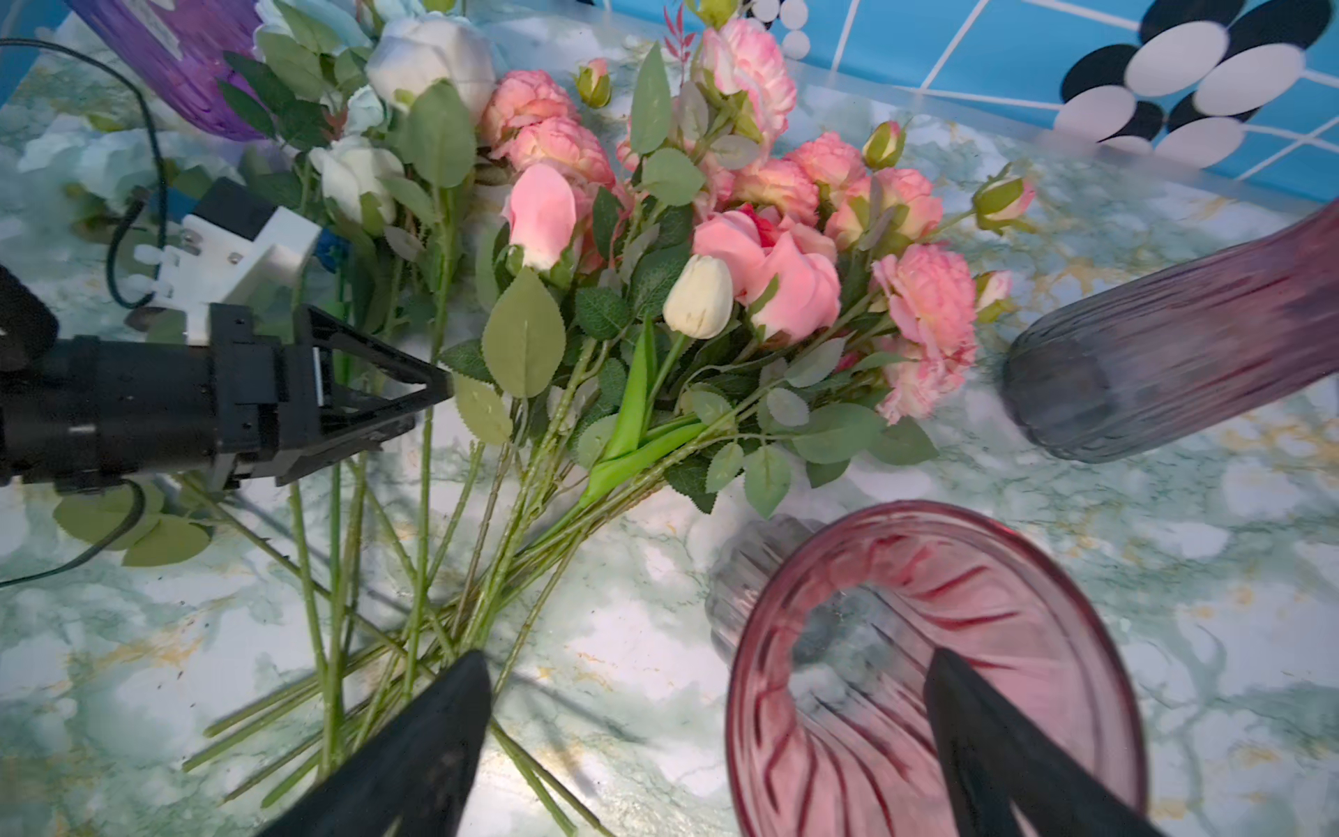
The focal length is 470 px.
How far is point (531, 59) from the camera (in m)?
0.422
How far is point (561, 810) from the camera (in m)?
0.283
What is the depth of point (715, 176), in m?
0.311
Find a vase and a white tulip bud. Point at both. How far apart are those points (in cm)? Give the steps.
Vase: at (1215, 335), depth ≈ 22.5 cm
White tulip bud: at (699, 303), depth ≈ 26.2 cm
Offset in the image plane ≈ 24.9 cm
Depth offset = 26.2 − 22.5 = 3.7 cm
Distance = √(offset in the image plane² + depth offset²) = √(24.9² + 3.7²) = 25.2 cm
